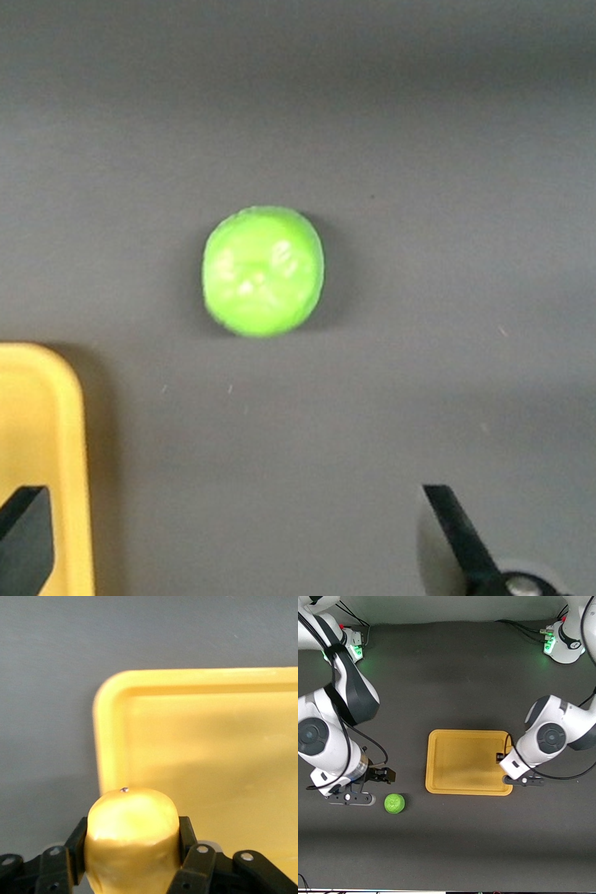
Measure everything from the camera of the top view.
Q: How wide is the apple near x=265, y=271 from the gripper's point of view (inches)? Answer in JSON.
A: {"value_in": 2.5}
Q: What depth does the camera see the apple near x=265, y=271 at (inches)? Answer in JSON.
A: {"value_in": 12.3}
